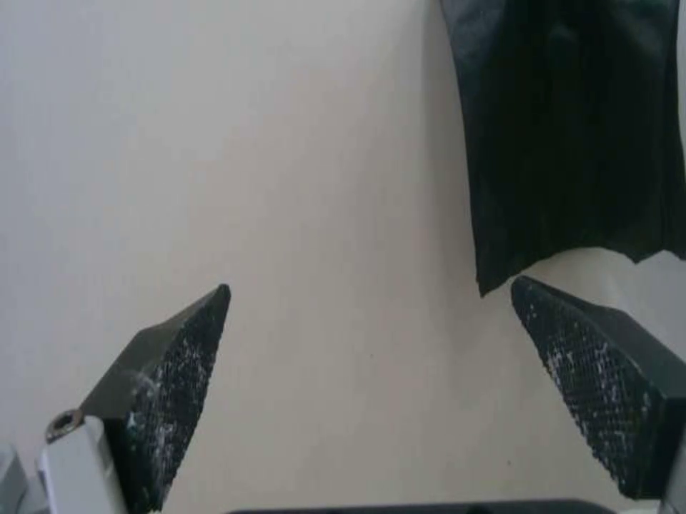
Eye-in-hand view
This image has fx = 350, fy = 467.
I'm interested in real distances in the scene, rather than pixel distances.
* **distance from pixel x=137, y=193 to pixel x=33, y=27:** 18.6 cm.
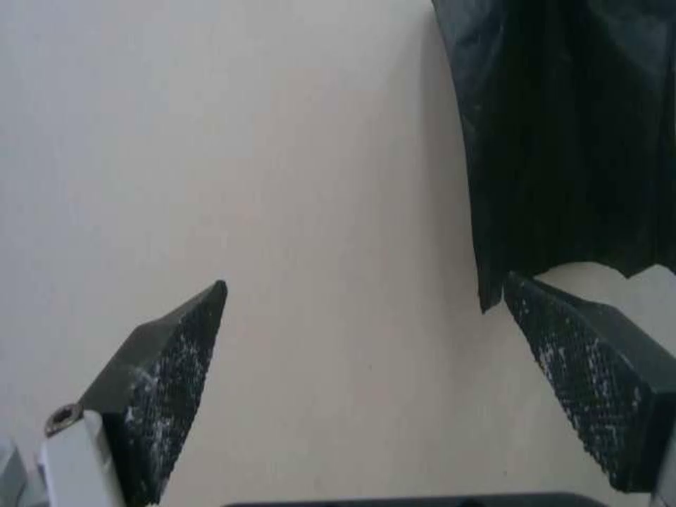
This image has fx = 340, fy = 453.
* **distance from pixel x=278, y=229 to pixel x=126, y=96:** 23.1 cm.
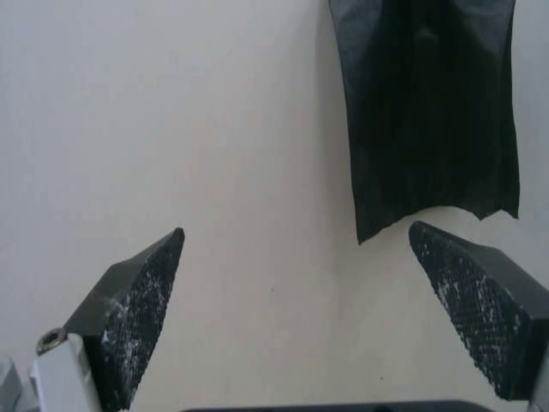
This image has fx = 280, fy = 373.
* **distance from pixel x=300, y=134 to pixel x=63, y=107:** 36.2 cm.
